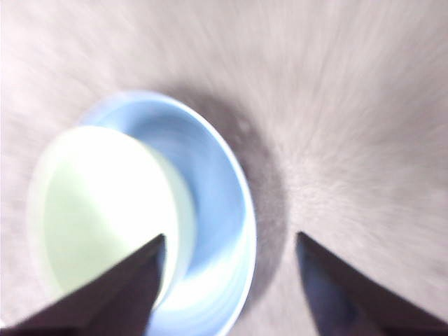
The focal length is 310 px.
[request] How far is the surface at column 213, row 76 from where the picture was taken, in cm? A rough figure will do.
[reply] 23 cm
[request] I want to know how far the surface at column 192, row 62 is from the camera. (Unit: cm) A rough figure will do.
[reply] 24 cm
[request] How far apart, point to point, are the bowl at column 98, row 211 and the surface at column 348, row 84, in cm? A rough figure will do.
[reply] 21 cm
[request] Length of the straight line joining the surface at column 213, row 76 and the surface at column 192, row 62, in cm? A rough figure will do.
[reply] 2 cm
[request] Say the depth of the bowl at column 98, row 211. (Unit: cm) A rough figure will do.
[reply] 26 cm
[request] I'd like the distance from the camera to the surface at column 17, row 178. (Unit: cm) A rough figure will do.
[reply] 36 cm
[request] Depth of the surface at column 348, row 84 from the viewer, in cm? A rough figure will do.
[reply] 19 cm
